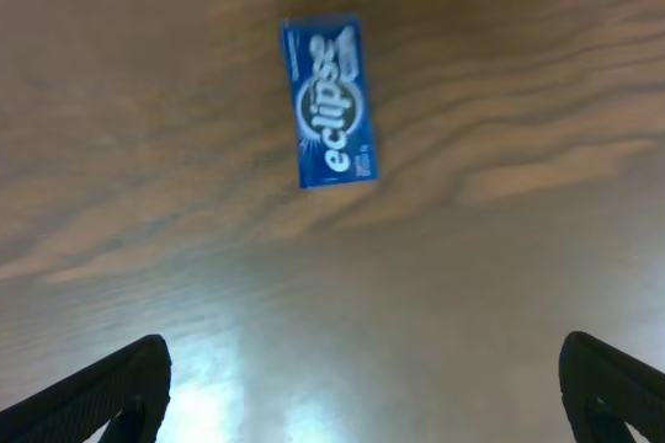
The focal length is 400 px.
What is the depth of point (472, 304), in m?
0.230
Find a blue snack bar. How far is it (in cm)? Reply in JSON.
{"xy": [319, 41], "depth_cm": 18.1}
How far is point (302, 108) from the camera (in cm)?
18.4
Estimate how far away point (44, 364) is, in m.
0.208
